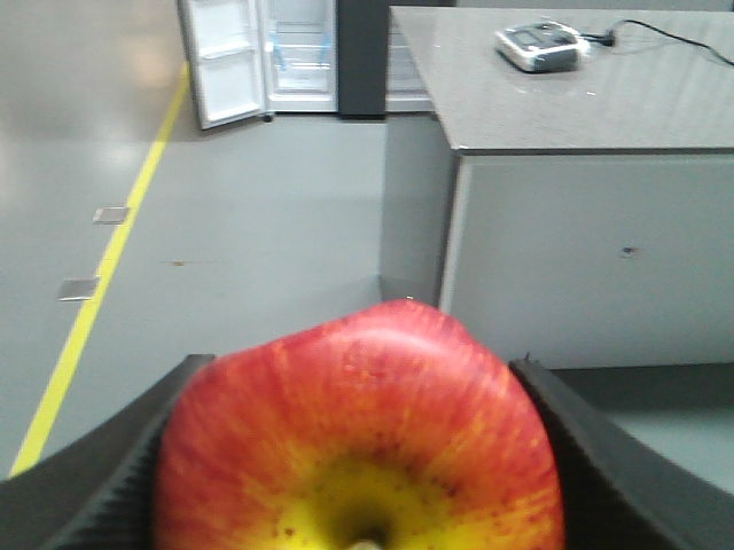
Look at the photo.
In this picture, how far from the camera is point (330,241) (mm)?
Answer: Around 2212 mm
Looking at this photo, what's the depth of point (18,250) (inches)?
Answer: Around 83.2 in
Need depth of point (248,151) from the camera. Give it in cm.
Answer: Around 274.5 cm
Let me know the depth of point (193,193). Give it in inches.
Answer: Around 96.4 in
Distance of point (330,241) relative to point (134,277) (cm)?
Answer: Around 72.1 cm
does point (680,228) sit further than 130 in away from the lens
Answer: No
